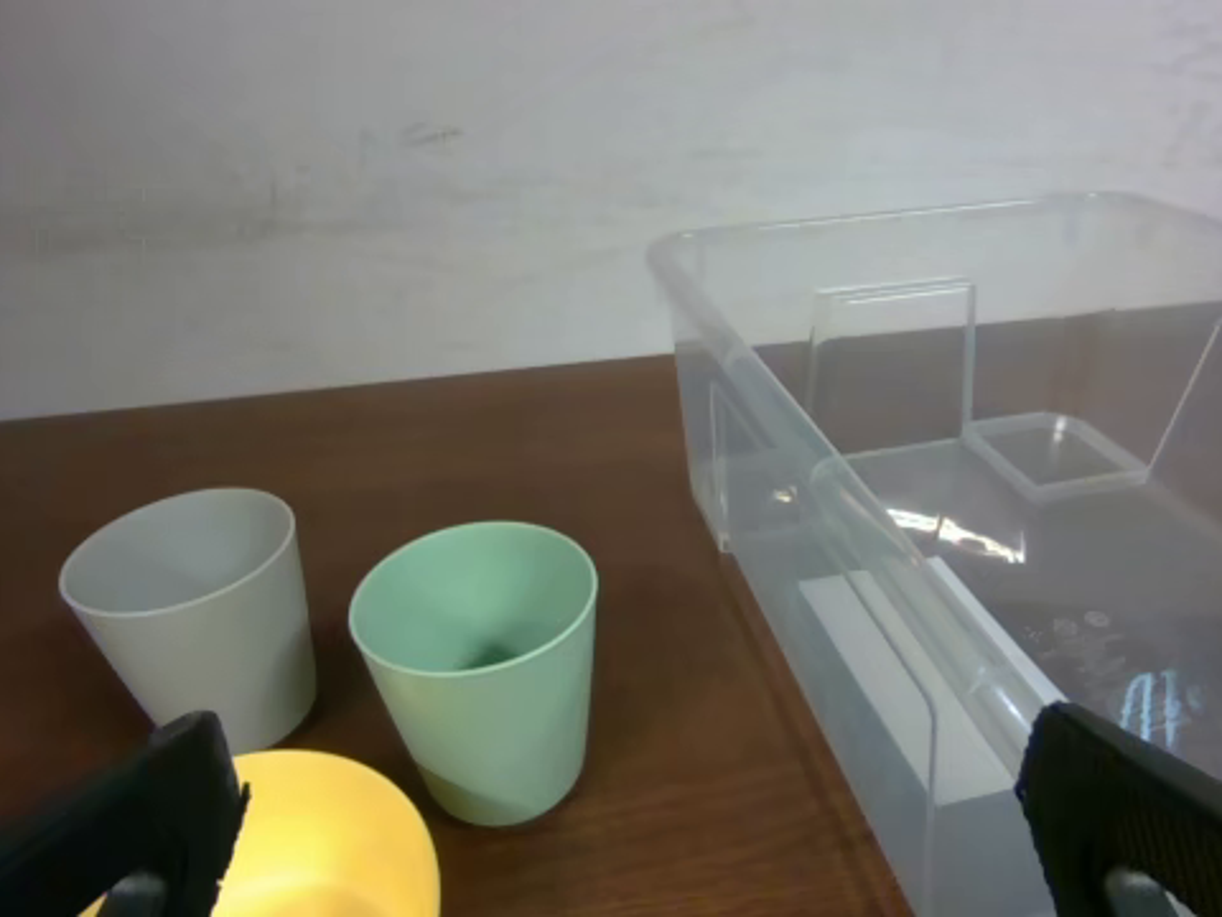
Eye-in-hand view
A gripper closing on the mint cup near (474,602) needs an opening of about 7 cm.
Tip to tip, the mint cup near (474,602) measures about 10 cm.
The nearer to the camera, of the yellow bowl and the mint cup near (474,602), is the yellow bowl.
